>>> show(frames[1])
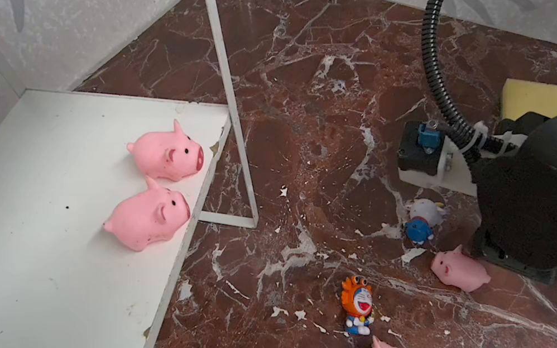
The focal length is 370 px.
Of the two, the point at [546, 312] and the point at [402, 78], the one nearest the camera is the point at [546, 312].
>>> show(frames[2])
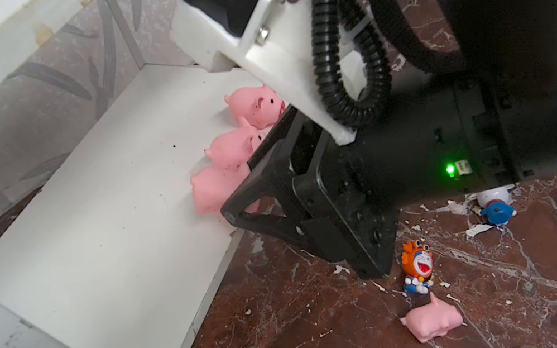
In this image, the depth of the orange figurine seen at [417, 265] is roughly 369 millimeters.
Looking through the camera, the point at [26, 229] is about 300 millimeters away.
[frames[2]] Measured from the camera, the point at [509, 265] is 380 millimeters away.
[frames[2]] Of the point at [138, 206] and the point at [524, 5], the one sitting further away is the point at [138, 206].
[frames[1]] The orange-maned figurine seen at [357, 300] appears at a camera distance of 344 millimeters.
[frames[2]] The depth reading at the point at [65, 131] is 633 millimeters.
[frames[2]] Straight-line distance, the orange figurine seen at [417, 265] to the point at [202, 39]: 301 millimeters.
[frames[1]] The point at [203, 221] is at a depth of 439 millimeters.
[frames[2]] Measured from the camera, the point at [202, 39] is 160 millimeters away.
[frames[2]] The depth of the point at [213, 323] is 391 millimeters.
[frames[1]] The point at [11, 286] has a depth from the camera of 226 millimeters.
